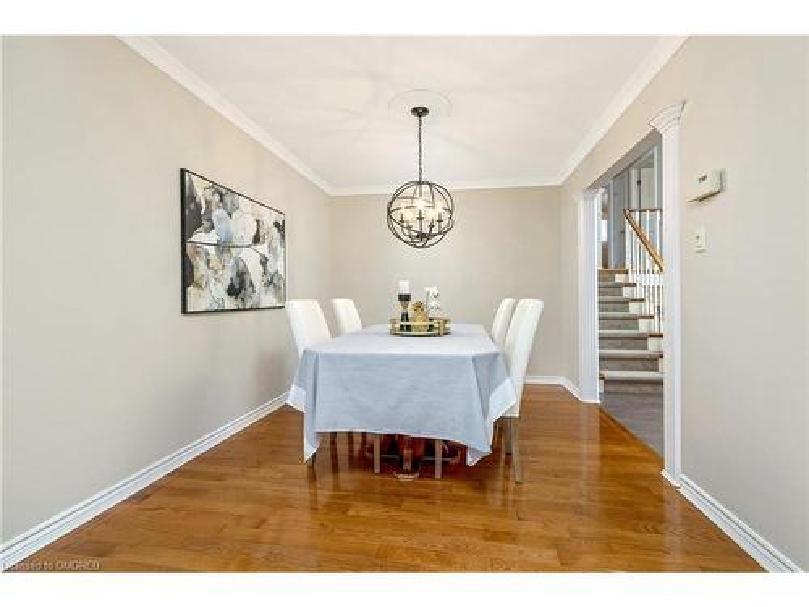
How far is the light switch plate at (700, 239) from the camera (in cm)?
177.4
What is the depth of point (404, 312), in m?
2.824
